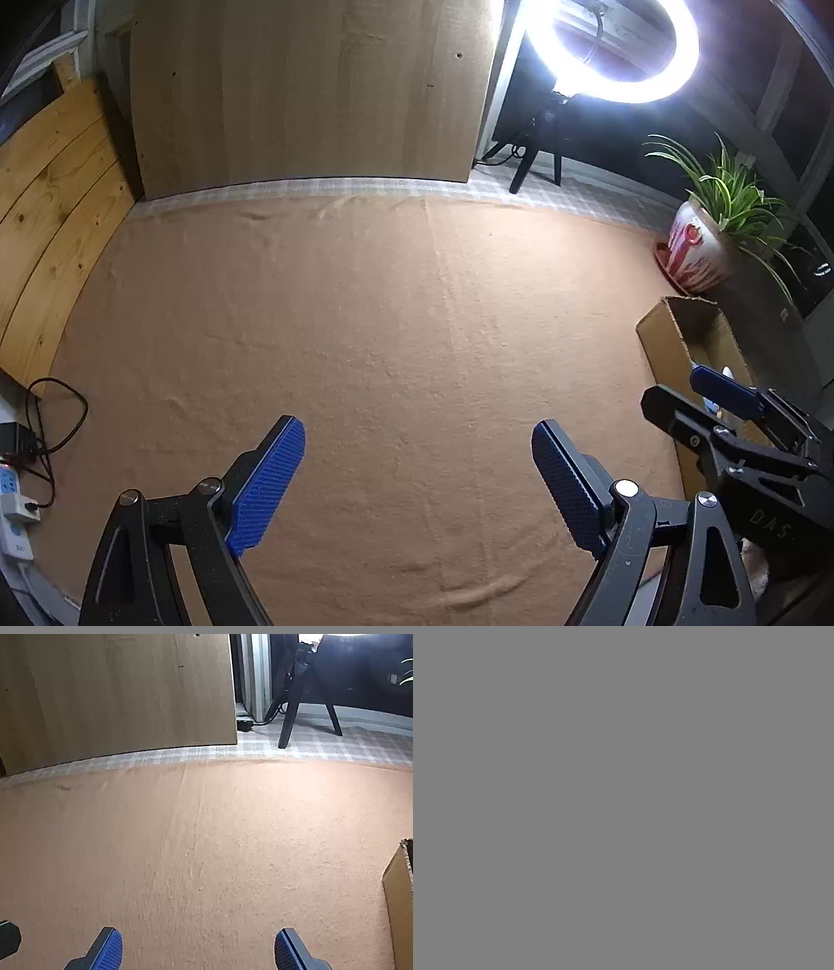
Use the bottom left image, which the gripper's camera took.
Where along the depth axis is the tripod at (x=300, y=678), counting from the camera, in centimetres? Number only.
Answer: 44
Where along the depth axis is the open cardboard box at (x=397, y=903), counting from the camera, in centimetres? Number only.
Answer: 22
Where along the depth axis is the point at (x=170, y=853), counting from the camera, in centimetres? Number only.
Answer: 33
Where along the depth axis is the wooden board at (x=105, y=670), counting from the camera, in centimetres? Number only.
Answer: 46
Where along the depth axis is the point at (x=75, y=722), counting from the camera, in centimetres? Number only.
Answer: 51
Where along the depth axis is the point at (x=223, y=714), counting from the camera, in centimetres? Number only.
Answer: 49
